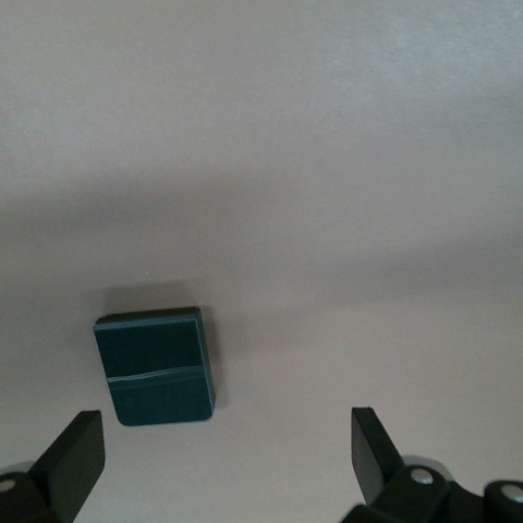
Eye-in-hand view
what sideways move puts the gripper in line with the spot at (156, 365)? Reply in plain English. 5.4 centimetres to the left, roughly.
How far must you still advance to be level with the spot at (156, 365)? Reply in plain English. 11.6 centimetres from the fingertips.
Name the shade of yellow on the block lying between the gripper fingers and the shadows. It isn't yellow; it's dark teal.
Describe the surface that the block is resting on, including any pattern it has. It is a plain, pale greyish surface with no printed pattern, only soft shadows across it.
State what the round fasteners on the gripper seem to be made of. Silvery metal
